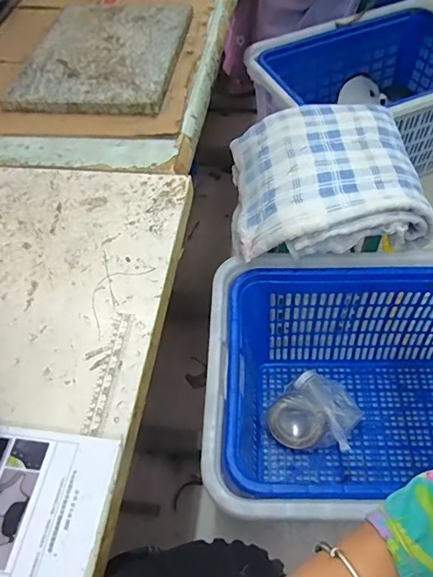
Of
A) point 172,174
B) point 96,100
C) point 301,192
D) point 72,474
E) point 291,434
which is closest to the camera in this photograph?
point 72,474

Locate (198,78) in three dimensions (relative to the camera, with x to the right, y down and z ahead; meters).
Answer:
(-0.034, -0.411, 0.911)

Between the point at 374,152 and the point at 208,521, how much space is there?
3.161 ft

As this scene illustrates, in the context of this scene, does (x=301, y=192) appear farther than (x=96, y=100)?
Yes

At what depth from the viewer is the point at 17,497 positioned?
0.46 metres

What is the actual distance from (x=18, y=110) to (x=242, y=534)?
3.397 feet

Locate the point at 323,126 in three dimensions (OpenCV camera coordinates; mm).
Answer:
(266, -399, 1127)

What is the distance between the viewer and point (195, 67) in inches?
36.77

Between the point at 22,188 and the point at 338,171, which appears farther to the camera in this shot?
the point at 338,171

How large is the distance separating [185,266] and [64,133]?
66.5 centimetres

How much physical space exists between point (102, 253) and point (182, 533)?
838mm

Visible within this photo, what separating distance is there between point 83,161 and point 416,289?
31.23 inches

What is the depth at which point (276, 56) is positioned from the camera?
65.48 inches

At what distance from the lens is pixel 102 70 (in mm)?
900

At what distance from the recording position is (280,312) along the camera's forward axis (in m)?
1.17

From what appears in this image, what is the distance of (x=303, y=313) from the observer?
3.823 ft

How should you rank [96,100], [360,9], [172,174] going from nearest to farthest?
[172,174]
[96,100]
[360,9]

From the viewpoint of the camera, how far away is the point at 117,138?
81.2 cm

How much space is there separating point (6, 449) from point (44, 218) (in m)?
0.36

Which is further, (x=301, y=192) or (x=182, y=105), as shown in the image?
(x=301, y=192)

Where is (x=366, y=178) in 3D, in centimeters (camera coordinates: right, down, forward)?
(33.1, -24.1, 98.9)

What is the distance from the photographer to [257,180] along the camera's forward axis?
107.6 cm

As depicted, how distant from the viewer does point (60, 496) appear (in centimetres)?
45.9
